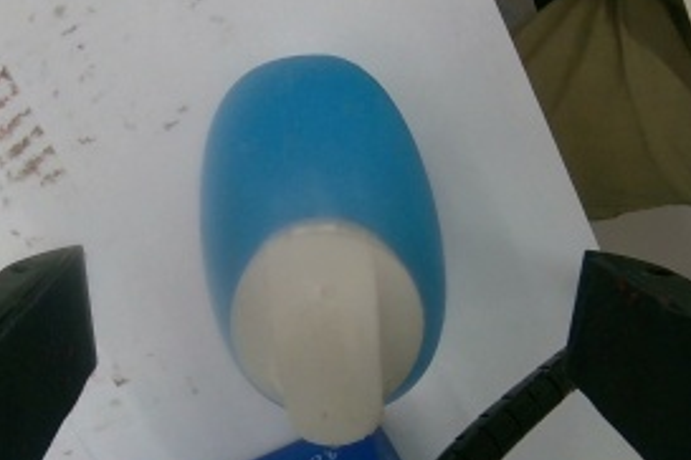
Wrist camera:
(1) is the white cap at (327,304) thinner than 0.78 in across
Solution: no
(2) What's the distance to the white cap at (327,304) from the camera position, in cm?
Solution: 8.8 cm
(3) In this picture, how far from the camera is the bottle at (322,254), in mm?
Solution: 94 mm
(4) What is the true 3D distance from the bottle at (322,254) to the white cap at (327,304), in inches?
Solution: 0.4 in
